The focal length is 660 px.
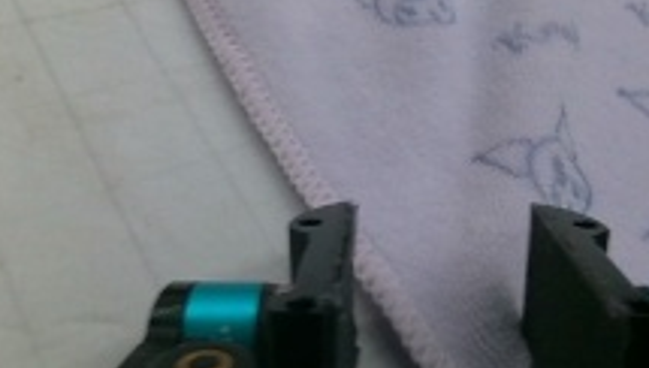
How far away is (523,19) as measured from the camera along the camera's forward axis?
168mm

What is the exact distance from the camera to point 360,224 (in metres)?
0.107

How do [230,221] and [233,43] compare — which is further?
[233,43]

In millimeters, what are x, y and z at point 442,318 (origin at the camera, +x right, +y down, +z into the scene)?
(18, 20, 97)

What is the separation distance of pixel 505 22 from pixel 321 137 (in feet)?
0.234

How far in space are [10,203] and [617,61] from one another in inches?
5.72

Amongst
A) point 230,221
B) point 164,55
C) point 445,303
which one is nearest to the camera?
point 445,303

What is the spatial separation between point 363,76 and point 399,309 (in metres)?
0.060

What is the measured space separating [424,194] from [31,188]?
6.8 cm

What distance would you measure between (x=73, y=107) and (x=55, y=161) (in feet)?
0.045

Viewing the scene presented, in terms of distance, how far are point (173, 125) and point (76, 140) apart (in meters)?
0.018

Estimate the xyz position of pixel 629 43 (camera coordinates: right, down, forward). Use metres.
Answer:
(0.083, -0.038, 0.175)

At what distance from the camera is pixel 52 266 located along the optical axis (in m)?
0.109

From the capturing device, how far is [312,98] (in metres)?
0.131

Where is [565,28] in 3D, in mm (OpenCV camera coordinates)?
(64, -41, 171)

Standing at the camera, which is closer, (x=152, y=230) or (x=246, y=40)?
(x=152, y=230)

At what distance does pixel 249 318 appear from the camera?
76 mm

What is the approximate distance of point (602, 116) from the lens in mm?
154

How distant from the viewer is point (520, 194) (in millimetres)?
123

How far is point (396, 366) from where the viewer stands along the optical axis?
95mm

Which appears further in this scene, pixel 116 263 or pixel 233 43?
pixel 233 43

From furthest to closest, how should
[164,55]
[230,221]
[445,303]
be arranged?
[164,55] > [230,221] > [445,303]

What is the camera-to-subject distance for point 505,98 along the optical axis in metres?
0.144
